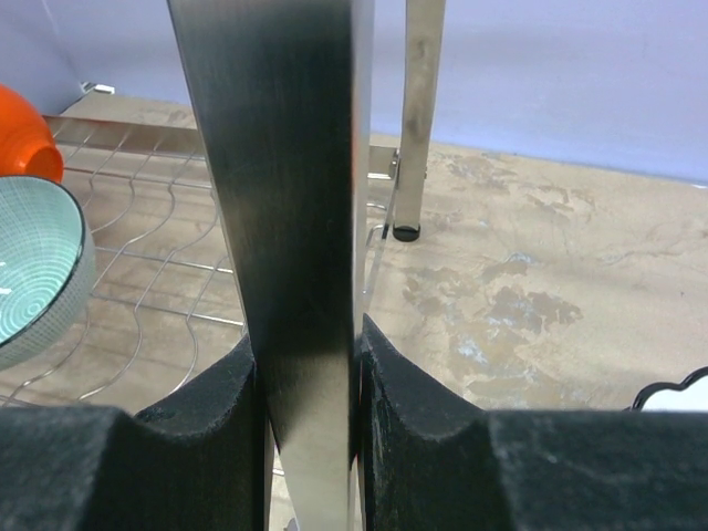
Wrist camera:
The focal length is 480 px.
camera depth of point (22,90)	57 centimeters
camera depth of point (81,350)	34 centimeters
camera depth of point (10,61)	55 centimeters
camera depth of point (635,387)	31 centimeters
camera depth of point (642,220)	42 centimeters
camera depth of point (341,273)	8 centimeters
